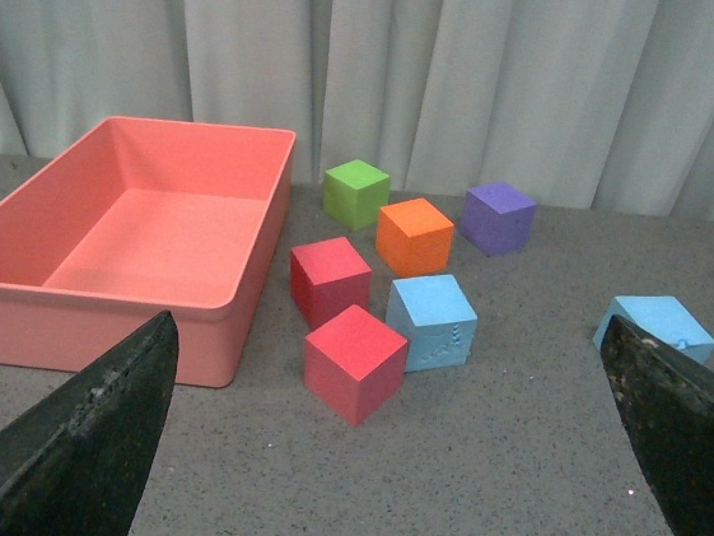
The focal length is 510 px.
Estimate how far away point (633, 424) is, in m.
0.090
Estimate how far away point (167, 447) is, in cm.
38.0
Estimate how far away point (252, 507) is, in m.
0.346
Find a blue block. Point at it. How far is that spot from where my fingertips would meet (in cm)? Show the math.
Where the fingertips would meet: pixel (383, 345), depth ≈ 10.2 cm
Blue block: pixel (432, 313), depth ≈ 43.1 cm
Ahead = object depth − fingertip depth = 43.1 − 10.2 = 32.9 cm
Right of the fingertips ≈ 7.0 cm
Down from the fingertips ≈ 4.3 cm
Distance = √(ahead² + right² + down²) = √(32.9² + 7.0² + 4.3²) = 33.9 cm
